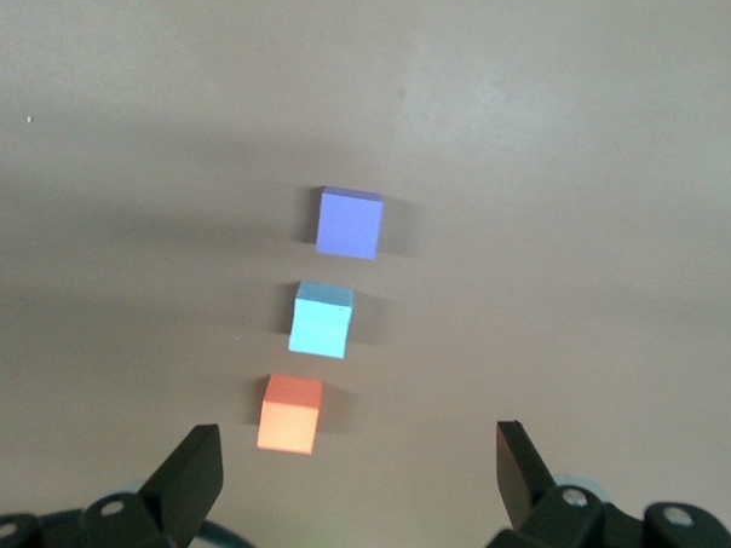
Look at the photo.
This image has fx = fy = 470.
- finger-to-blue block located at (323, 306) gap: 326 mm
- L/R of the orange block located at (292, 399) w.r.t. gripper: left
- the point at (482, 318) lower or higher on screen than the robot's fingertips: higher
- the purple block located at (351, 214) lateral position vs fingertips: left 24 mm
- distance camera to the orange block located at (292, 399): 529 mm
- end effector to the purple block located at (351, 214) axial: 306 mm
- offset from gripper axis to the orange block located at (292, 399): left 97 mm, then down 141 mm
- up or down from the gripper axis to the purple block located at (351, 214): up
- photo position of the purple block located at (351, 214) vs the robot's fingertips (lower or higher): higher
